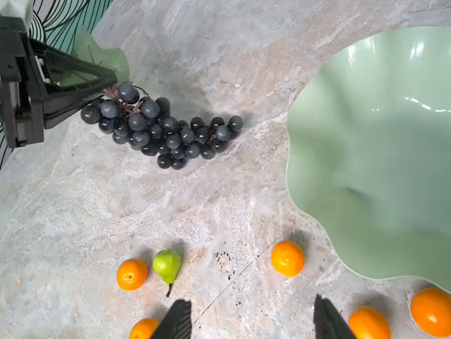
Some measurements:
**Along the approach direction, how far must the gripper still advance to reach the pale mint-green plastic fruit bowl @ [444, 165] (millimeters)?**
The pale mint-green plastic fruit bowl @ [444, 165]: 180 mm.

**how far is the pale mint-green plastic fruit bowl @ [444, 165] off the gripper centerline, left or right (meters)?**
Close to 0.195 m right.

